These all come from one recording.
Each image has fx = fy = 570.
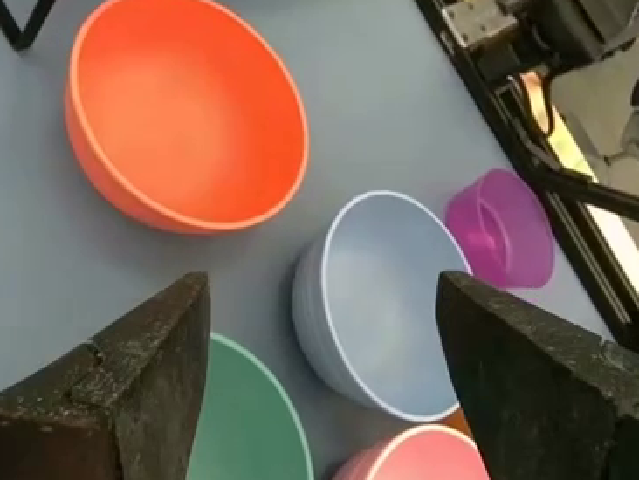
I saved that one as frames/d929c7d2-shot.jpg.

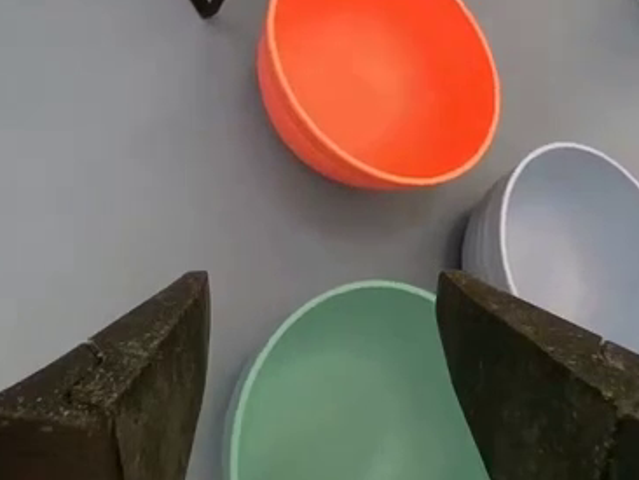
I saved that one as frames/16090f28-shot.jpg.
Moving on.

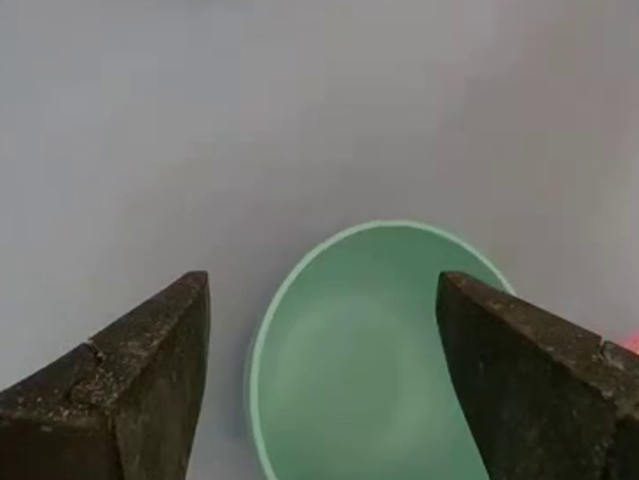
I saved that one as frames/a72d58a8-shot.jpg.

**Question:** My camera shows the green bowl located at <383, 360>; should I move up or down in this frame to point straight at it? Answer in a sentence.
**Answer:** Seen from the hand camera, aiming at the green bowl located at <383, 360> calls for a shift down.

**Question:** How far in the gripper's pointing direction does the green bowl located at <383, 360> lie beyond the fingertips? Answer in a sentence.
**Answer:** The green bowl located at <383, 360> lies ahead of the gripper tips, along the gripper axis, by 6.5 in.

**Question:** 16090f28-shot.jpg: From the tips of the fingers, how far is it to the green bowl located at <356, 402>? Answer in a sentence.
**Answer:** The gap between the jaw tips and the green bowl located at <356, 402> is about 8.7 in.

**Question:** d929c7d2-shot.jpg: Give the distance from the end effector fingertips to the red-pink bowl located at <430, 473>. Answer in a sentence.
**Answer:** The straight-line distance between the gripper tips and the red-pink bowl located at <430, 473> is 12.6 in.

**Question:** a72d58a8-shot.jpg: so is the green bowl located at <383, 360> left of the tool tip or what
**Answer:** Nope

